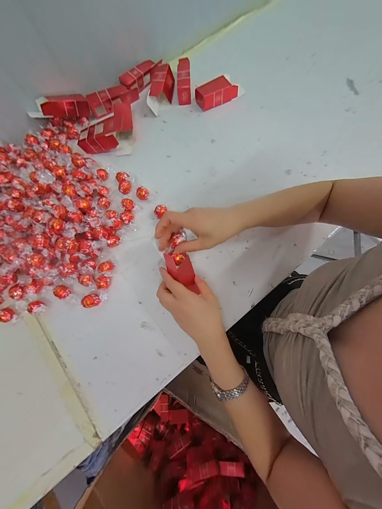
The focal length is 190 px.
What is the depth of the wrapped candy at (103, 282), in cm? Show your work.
Endpoints: (95, 281), (111, 281)
Real size ≈ 3.3 cm
Apparent size = 111 - 95 = 16 px
Distance from the camera = focal length * real size / apparent size = 190 * 3.3 / 16 = 39.2 cm
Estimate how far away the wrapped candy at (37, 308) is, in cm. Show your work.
Endpoints: (27, 307), (45, 307)
Real size ≈ 3.8 cm
Apparent size = 45 - 27 = 18 px
Distance from the camera = focal length * real size / apparent size = 190 * 3.8 / 18 = 40.1 cm
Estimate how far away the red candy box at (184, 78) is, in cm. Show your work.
Endpoints: (183, 58), (184, 105)
Real size ≈ 13.5 cm
Apparent size = sqrt((184 - 183)^2 + (105 - 58)^2) = 47 px
Distance from the camera = focal length * real size / apparent size = 190 * 13.5 / 47 = 54.6 cm
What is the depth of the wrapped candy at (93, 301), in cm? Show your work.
Endpoints: (80, 303), (106, 296)
Real size ≈ 5.4 cm
Apparent size = sqrt((106 - 80)^2 + (303 - 296)^2) = 27 px
Distance from the camera = focal length * real size / apparent size = 190 * 5.4 / 27 = 38.0 cm
